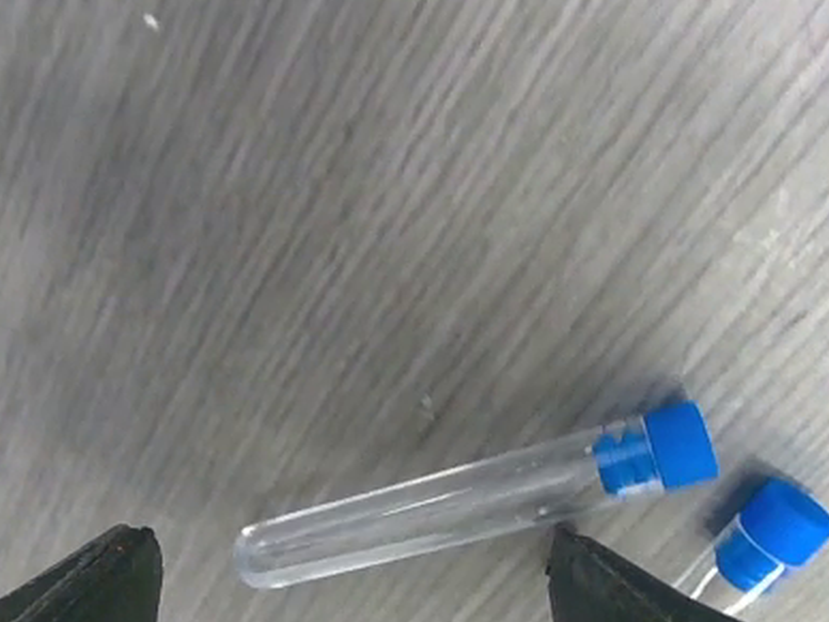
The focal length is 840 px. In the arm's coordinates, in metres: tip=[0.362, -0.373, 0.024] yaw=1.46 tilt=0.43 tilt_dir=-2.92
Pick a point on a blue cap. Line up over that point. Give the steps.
Blue cap: at (676, 428)
Where the gripper would land: (358, 523)
Offset right in the picture ≈ 0.050 m
Offset up in the picture ≈ 0.026 m
Picture right, in the arm's axes = (cos(yaw), sin(yaw)) = (cos(1.46), sin(1.46)) = (0.111, 0.994)
Picture up, in the arm's axes = (-sin(yaw), cos(yaw)) = (-0.994, 0.111)
Move = offset right × picture right + offset up × picture up = 0.050 × (0.111, 0.994) + 0.026 × (-0.994, 0.111) = (-0.020, 0.053) m
Target = tip + move = (0.362, -0.373) + (-0.020, 0.053) = (0.342, -0.320) m
Length of the move = √((-0.020)² + 0.053²) = 0.057 m
Lined up already (within 0.02 m)? 0.057 ≥ 0.02, so no
